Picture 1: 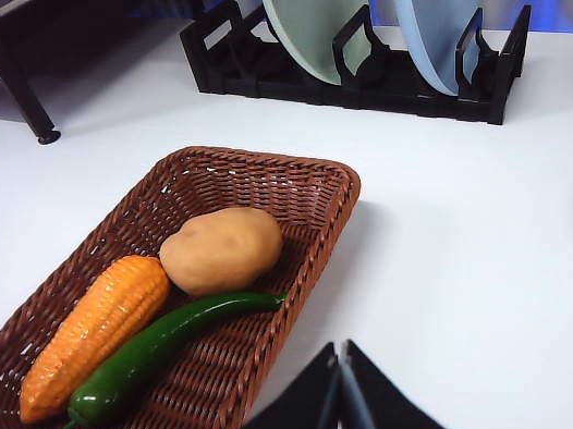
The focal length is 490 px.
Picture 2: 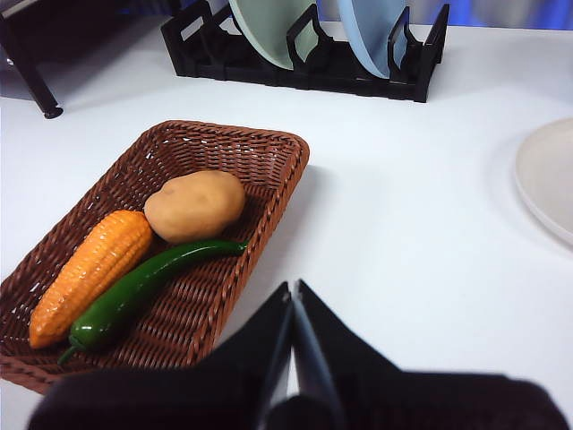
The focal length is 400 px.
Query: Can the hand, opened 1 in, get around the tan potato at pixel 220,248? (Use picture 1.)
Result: no
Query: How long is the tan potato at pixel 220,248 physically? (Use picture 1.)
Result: roughly 3.5 in
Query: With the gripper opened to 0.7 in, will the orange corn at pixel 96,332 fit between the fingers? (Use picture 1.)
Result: no
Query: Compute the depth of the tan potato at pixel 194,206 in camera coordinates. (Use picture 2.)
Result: roughly 14.0 in
